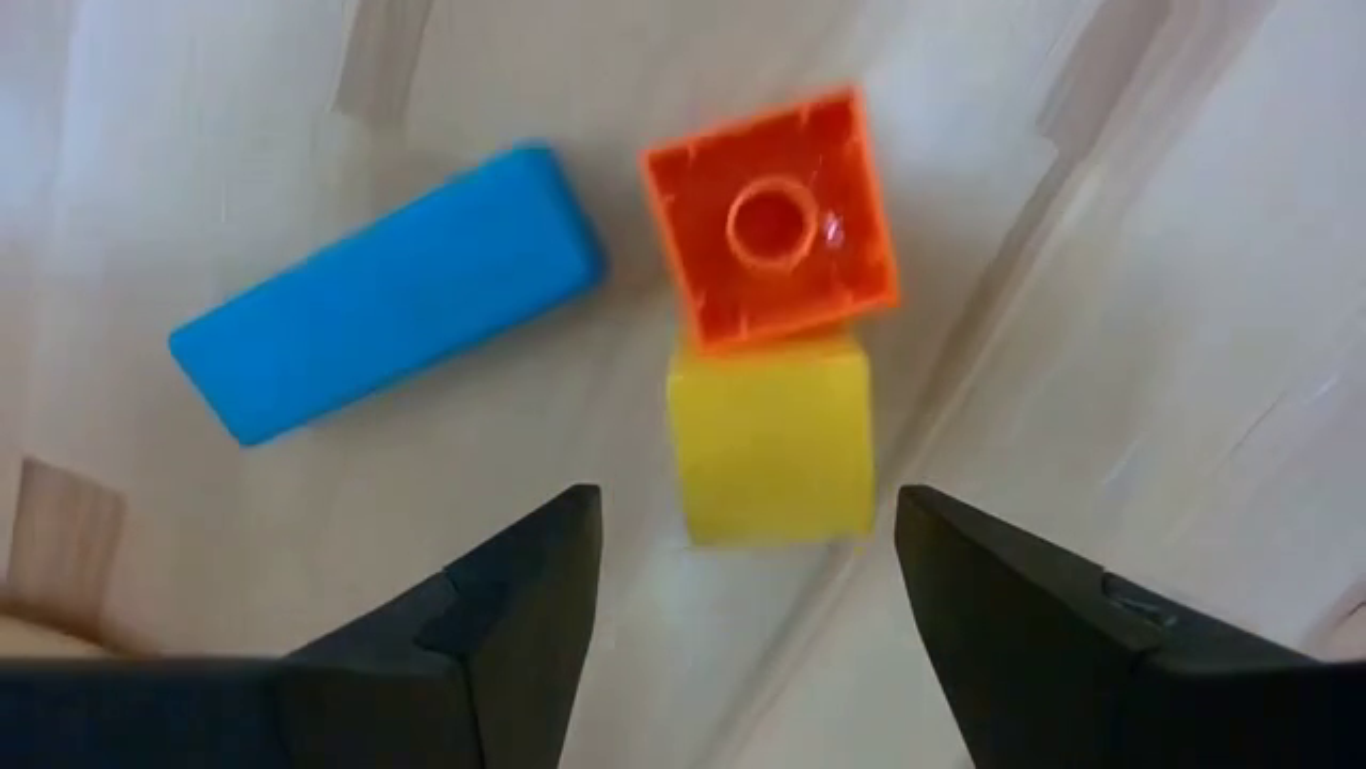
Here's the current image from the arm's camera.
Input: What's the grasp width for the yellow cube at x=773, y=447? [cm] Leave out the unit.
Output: 3
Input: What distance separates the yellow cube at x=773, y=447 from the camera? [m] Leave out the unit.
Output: 0.10
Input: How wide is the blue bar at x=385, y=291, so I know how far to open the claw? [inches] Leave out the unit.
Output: 1
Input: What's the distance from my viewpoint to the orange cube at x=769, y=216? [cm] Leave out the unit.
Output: 10
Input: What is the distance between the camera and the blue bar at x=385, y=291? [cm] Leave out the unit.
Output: 11
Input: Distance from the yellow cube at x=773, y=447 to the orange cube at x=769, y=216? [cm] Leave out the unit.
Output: 3
